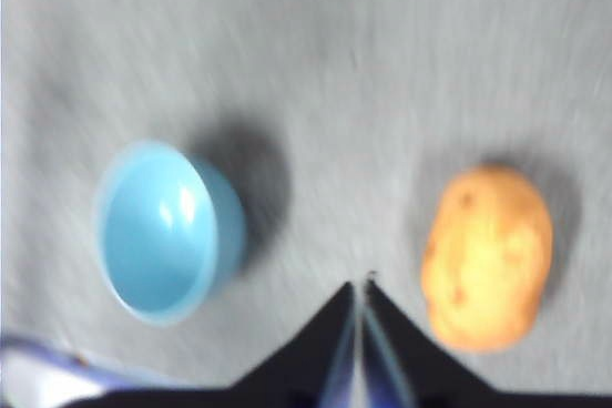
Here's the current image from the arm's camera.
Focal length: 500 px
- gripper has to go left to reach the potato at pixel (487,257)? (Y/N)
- N
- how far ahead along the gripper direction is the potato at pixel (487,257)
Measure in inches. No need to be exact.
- 4 inches
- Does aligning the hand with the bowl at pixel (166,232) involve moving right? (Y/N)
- N
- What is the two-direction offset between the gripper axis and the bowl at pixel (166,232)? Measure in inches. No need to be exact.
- left 6 inches, down 4 inches
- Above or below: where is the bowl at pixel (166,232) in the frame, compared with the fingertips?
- above
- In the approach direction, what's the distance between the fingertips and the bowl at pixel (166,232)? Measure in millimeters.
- 250 millimeters
